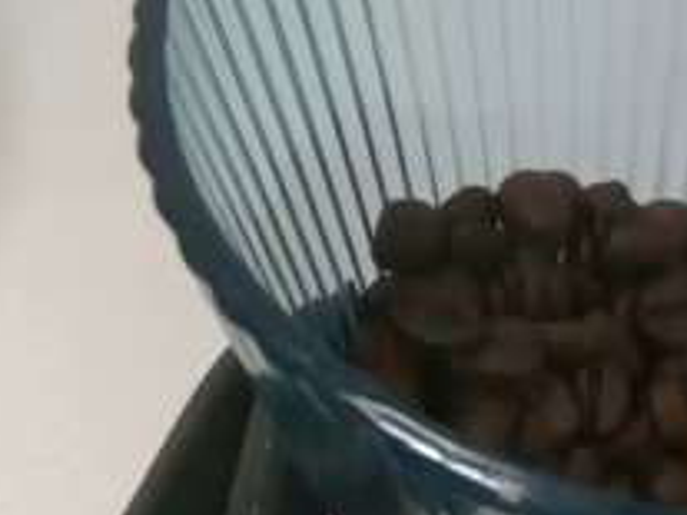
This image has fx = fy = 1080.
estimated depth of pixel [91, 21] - 25.1 cm
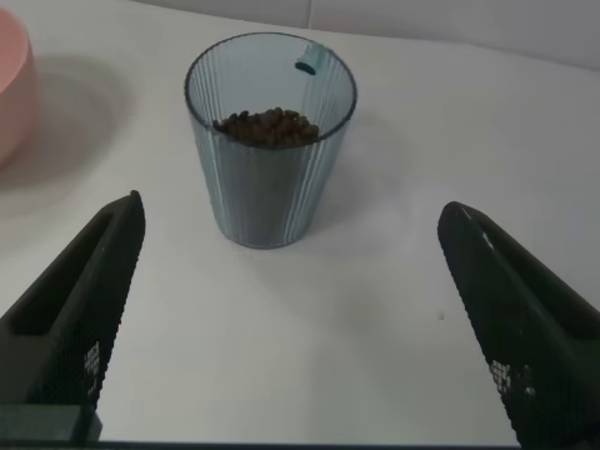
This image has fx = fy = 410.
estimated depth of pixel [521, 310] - 9.0 cm
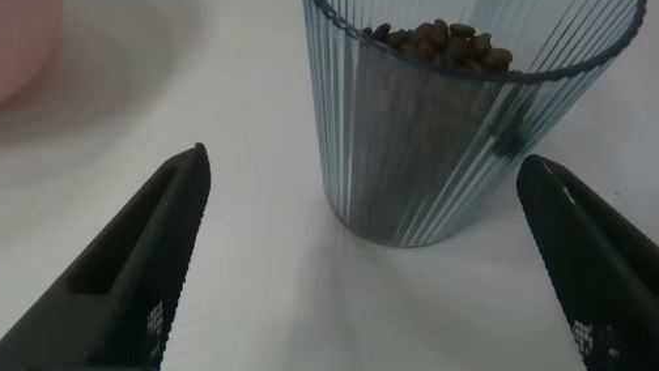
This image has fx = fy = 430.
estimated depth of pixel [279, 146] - 20.4 cm
